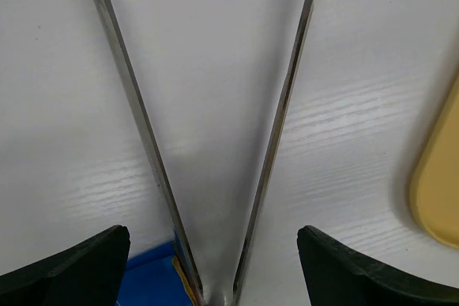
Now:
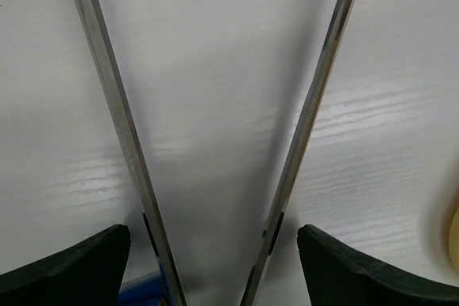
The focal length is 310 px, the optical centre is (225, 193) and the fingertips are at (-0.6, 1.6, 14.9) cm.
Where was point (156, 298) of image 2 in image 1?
[169, 256]
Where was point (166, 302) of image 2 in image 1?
[178, 260]
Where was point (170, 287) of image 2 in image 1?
[181, 248]
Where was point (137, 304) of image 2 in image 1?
[154, 261]
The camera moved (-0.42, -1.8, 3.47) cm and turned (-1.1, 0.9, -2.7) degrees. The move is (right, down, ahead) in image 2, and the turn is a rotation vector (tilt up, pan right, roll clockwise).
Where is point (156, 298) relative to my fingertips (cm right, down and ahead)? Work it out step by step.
Same point in image 1: (169, 256)
Lens distortion: small
Without the rotation = (169, 256) rotated by (1.1, -0.9, 2.7) degrees = (161, 247)
Parallax in y = 247 - 298 = -51 px
Pixels from centre = 247 - 193 = 54 px
Depth = (focal length * move down - pixels from centre * move ahead) / parallax = (310 * (-1.8) - 54 * 3.47) / (-51) = (-558 - 187.38) / (-51) = -745.38 / (-51) = 14.6 cm
Right of the camera = (x - centre x) * depth / focal length = (156 - 225) * 14.6 / 310 = -3.2 cm
Down from the camera = (y - centre y) * depth / focal length = (298 - 193) * 14.6 / 310 = 4.9 cm
Offset = (right, down, depth) - fingertips = (-3.2, 4.9, 14.6) - (-0.6, 1.6, 14.9) = (-2.6, 3.3, -0.3) cm
Between the fingers? no
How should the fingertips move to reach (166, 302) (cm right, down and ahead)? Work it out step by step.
Same point in image 1: (178, 260)
Lens distortion: small
Without the rotation = (178, 260) rotated by (1.1, -0.9, 2.7) degrees = (170, 252)
Parallax in y = 252 - 302 = -50 px
Pixels from centre = 252 - 193 = 59 px
Depth = (focal length * move down - pixels from centre * move ahead) / parallax = (310 * (-1.8) - 59 * 3.47) / (-50) = (-558 - 204.73) / (-50) = -762.73 / (-50) = 15.3 cm
Right of the camera = (x - centre x) * depth / focal length = (166 - 225) * 15.3 / 310 = -2.9 cm
Down from the camera = (y - centre y) * depth / focal length = (302 - 193) * 15.3 / 310 = 5.4 cm
Offset = (right, down, depth) - fingertips = (-2.9, 5.4, 15.3) - (-0.6, 1.6, 14.9) = (-2.3, 3.8, 0.4) cm
Between the fingers? no
